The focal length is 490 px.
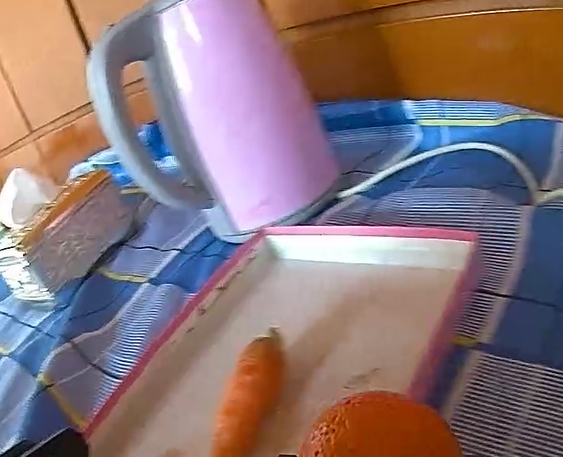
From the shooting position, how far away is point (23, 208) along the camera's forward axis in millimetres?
553

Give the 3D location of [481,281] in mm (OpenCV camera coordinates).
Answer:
(132, 32, 305)

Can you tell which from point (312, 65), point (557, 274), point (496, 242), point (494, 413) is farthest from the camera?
point (312, 65)

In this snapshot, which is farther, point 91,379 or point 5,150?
point 5,150

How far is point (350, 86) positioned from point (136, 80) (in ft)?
1.302

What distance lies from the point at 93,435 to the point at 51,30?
2.679 ft

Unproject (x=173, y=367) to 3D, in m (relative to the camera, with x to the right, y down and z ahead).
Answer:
(-0.079, 0.094, 0.333)

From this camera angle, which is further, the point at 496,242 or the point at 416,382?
the point at 496,242

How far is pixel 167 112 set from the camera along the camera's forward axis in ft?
1.347

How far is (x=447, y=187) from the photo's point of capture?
1.323 feet

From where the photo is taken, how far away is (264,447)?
24.8 cm

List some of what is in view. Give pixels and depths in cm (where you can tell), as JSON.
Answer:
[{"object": "pink-rimmed tray", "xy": [452, 291]}, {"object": "carrot", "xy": [245, 411], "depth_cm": 25.2}, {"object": "pink kettle", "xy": [221, 108], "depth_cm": 40.6}]

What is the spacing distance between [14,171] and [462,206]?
0.505 meters

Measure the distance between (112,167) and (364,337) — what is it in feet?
2.212

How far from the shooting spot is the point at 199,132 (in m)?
0.414

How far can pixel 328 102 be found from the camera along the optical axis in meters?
0.609

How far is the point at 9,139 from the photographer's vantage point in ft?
3.797

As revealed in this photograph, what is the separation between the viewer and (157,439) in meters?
0.284
